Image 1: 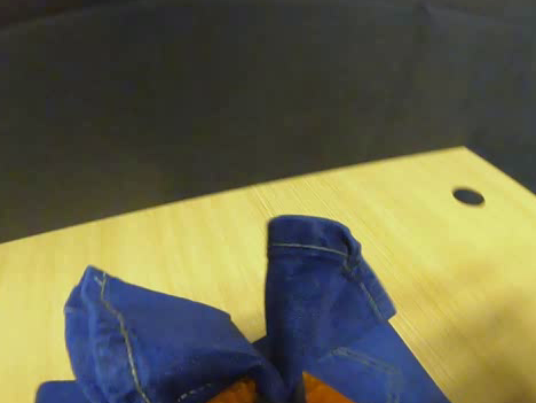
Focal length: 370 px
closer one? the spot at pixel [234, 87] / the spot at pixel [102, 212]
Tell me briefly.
Pretty sure it's the spot at pixel [234, 87].

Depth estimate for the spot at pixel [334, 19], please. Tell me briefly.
Roughly 14.6 inches from the viewpoint.

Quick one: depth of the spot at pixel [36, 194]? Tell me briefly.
It's 15.5 inches away.

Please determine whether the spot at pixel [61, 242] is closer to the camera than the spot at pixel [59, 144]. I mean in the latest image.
nope

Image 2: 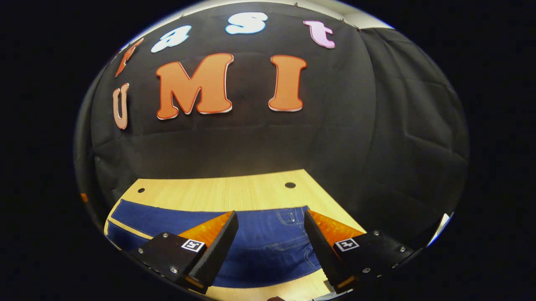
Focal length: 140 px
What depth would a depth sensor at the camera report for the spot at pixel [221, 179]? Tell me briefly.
Estimated at 27.1 inches.

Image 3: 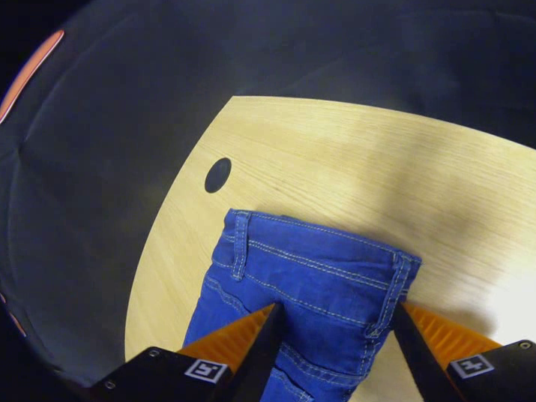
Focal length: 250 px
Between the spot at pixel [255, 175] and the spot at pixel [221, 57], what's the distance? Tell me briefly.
approx 11.7 inches

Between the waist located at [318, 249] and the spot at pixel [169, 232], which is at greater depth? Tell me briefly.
My answer is the spot at pixel [169, 232].

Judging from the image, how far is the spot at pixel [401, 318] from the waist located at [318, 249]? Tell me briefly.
~2.8 inches

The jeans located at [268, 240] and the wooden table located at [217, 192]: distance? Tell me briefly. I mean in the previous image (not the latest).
My estimate is 13.9 inches.

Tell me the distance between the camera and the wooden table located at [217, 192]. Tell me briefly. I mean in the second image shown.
Close to 22.3 inches.

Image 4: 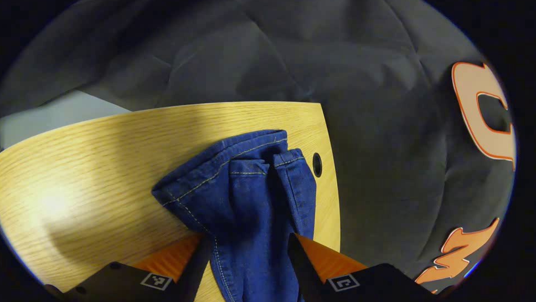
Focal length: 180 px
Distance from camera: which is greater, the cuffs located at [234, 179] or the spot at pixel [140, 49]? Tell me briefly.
I'd go with the spot at pixel [140, 49].

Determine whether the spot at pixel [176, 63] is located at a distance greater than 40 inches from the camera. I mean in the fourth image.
nope

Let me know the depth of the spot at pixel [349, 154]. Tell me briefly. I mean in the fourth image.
The depth is 18.6 inches.

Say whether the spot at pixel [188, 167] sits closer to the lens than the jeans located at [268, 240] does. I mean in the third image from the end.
nope

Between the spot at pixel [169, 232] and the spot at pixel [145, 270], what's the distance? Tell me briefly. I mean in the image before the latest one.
4.4 inches

